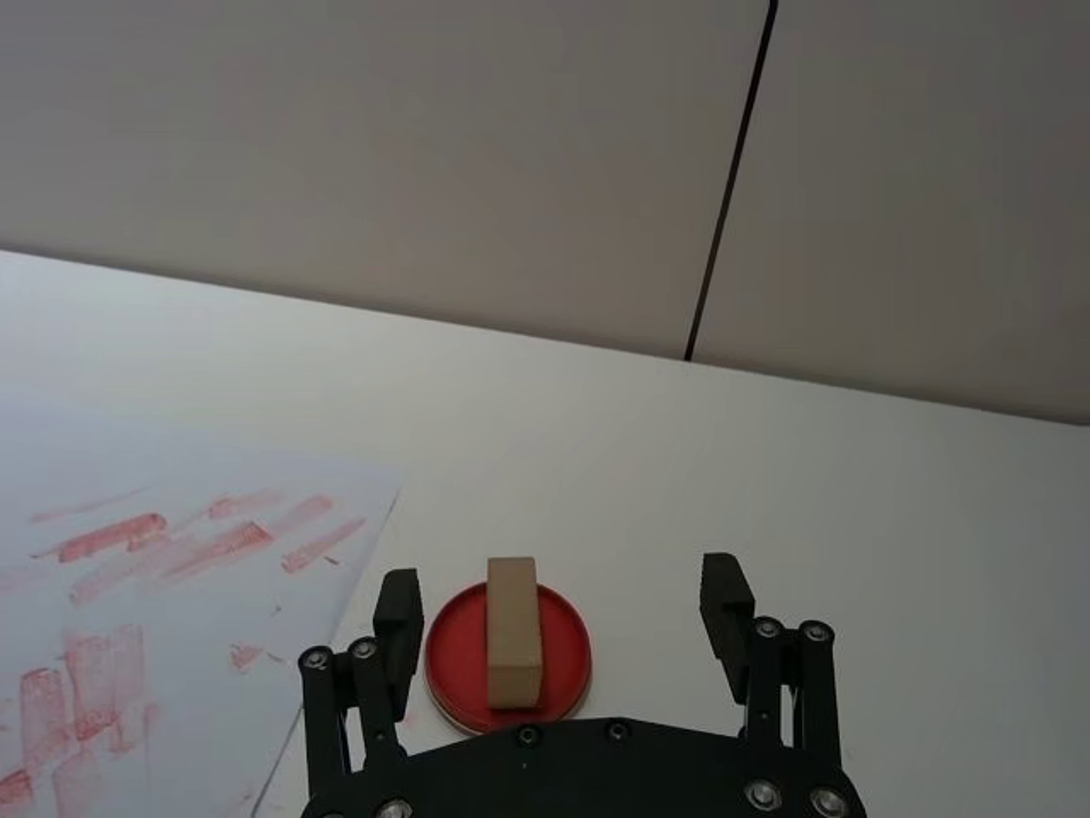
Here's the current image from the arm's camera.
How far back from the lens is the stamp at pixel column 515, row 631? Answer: approximately 23.6 cm
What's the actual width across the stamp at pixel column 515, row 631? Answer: approximately 1.9 cm
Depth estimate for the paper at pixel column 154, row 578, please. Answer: approximately 28.4 cm
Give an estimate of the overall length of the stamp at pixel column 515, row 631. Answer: approximately 5.4 cm
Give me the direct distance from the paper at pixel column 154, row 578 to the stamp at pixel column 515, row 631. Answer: approximately 16.4 cm
